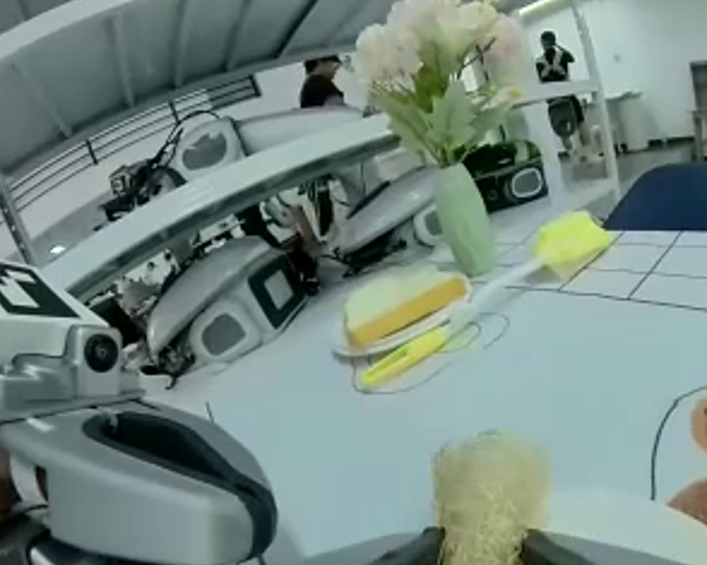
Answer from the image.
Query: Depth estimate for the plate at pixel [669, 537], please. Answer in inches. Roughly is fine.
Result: It's roughly 3 in from the lens.
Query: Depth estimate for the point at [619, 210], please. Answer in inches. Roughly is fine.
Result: It's roughly 16 in from the lens.
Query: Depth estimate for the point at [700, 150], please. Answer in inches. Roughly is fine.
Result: It's roughly 116 in from the lens.
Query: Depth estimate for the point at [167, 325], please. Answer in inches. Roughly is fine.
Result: It's roughly 37 in from the lens.
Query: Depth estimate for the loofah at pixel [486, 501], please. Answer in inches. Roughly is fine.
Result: It's roughly 3 in from the lens.
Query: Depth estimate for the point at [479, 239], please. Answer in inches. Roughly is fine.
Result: It's roughly 15 in from the lens.
